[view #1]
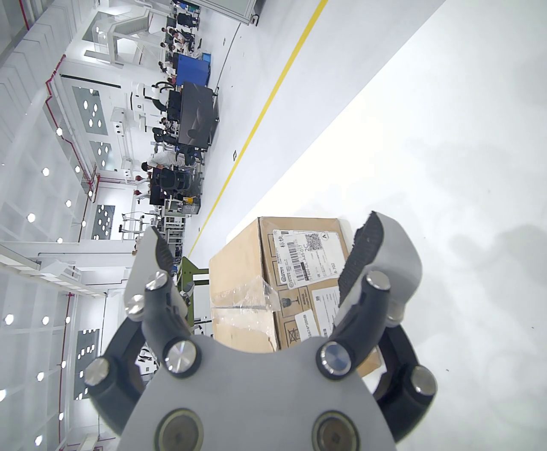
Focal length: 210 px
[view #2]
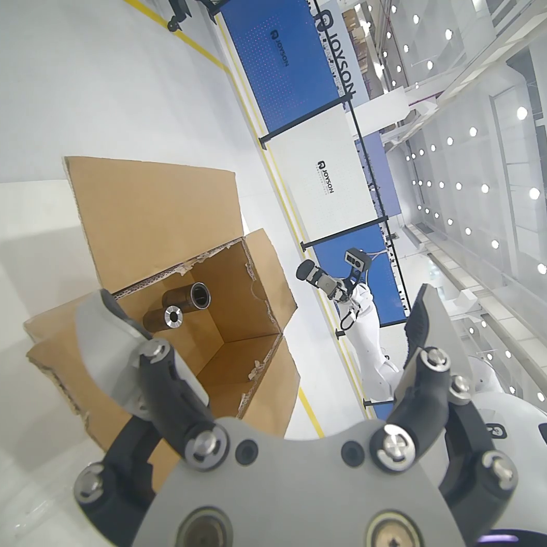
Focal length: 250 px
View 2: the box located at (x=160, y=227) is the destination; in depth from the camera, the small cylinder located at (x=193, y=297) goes closer
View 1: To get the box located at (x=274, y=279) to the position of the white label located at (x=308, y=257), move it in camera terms 2in to the right, 1in up and 1in forward.
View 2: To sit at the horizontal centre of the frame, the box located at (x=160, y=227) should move right.
